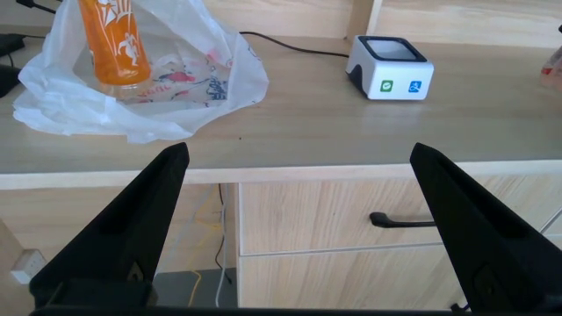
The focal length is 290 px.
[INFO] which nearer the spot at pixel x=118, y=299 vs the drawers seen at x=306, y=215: spot at pixel x=118, y=299
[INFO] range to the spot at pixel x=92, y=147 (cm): 29.9
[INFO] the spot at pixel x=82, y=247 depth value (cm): 7.3
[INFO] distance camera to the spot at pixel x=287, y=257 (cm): 39.0
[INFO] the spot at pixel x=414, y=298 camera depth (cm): 50.8
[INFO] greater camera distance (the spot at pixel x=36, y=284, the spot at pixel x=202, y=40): spot at pixel x=202, y=40
